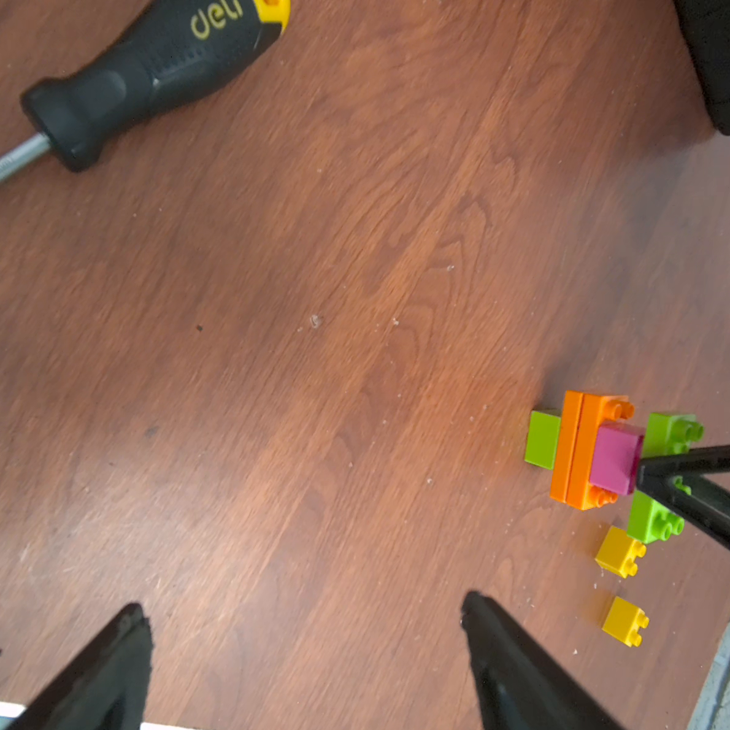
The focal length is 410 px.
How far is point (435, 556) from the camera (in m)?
0.242
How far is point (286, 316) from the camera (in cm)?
17.5
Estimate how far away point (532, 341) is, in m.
0.256
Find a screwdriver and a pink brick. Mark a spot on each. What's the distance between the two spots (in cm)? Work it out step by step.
Screwdriver: pixel (188, 44), depth ≈ 12.0 cm
Pink brick: pixel (618, 438), depth ≈ 23.7 cm
Offset across the image ≈ 24.5 cm
Depth offset = 23.7 - 12.0 = 11.7 cm
Straight-line distance = √(offset across the image² + depth offset²) = √(24.5² + 11.7²) = 27.2 cm
